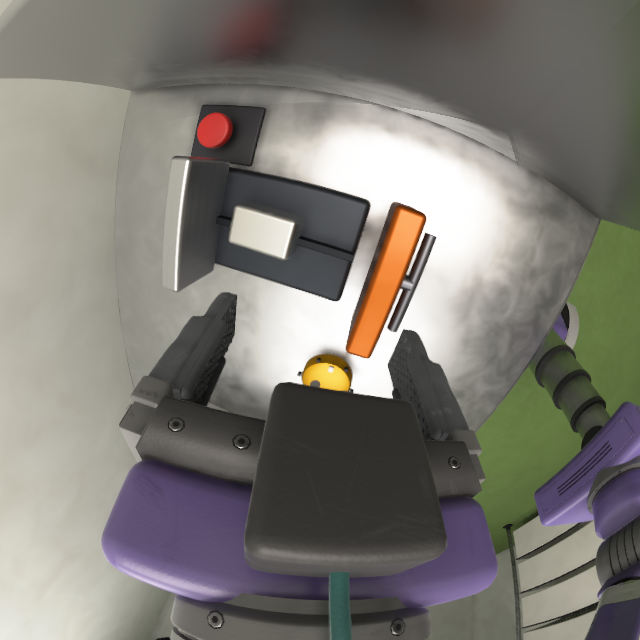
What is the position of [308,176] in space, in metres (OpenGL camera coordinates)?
(-0.015, 0.193, -0.338)

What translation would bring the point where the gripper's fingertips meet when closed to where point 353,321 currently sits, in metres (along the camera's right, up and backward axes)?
(0.038, 0.005, -0.140)

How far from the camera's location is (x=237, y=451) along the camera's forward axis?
6.0 centimetres

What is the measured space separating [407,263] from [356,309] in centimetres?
9.5

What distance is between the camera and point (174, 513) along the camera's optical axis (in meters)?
0.041

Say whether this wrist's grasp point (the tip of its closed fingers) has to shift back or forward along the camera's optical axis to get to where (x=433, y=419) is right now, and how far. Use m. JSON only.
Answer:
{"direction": "back", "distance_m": 0.060}

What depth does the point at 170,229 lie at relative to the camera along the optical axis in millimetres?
265

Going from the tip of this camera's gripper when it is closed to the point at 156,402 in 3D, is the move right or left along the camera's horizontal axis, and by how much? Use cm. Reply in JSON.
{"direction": "left", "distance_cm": 4.9}

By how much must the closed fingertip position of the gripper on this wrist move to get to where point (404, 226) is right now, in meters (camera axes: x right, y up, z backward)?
(0.074, 0.087, -0.063)

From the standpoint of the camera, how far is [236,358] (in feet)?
1.658

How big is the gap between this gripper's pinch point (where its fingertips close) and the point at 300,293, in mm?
266

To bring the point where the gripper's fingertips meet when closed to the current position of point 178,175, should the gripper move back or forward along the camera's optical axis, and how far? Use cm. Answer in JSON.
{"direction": "forward", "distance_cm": 7.7}

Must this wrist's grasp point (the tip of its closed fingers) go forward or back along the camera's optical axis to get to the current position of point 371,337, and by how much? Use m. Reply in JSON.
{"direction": "forward", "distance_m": 0.117}

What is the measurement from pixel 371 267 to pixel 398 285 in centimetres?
5.3

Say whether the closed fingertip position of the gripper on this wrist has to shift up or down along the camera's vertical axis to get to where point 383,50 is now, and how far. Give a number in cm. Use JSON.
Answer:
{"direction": "up", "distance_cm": 20.8}

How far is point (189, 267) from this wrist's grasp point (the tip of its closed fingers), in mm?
229

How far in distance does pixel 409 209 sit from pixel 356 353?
0.501ft

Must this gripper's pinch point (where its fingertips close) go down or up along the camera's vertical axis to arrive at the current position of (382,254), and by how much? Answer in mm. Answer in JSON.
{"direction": "up", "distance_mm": 65}

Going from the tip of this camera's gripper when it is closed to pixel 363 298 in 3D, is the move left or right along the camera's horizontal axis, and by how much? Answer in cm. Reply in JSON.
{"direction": "right", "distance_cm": 4.3}

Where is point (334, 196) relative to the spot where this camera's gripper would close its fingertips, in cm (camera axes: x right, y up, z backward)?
(1.9, 15.2, -14.6)
